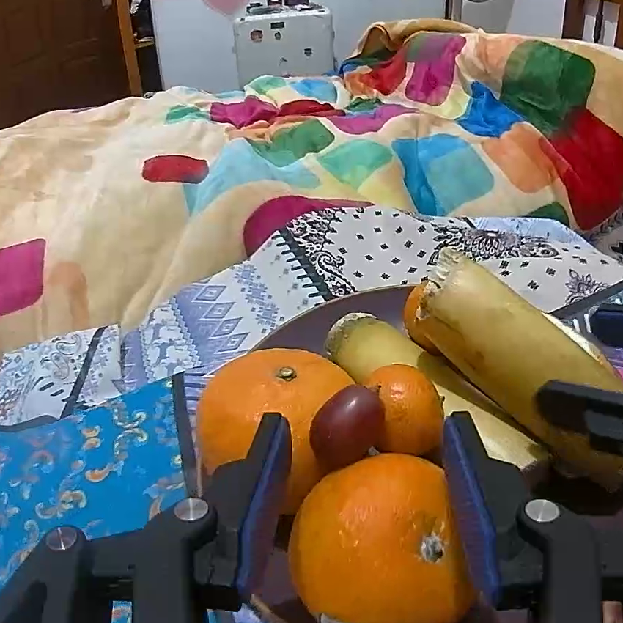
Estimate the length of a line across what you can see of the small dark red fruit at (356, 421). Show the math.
Actual size ≈ 2.5 cm
Opposite edges: (310, 443), (384, 409)
Size in the image = √((384 − 310)² + (443 − 409)²) = 81 px
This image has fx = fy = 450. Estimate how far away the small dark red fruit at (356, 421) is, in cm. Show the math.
Depth = focal length × actual size / size in the image = 450 × 2.5 / 81 = 13.9 cm
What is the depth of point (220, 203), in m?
0.387
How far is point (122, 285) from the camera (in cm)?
37.6
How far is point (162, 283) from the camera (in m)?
0.376
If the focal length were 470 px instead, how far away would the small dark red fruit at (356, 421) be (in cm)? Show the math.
Depth = focal length × actual size / size in the image = 470 × 2.5 / 81 = 14.5 cm
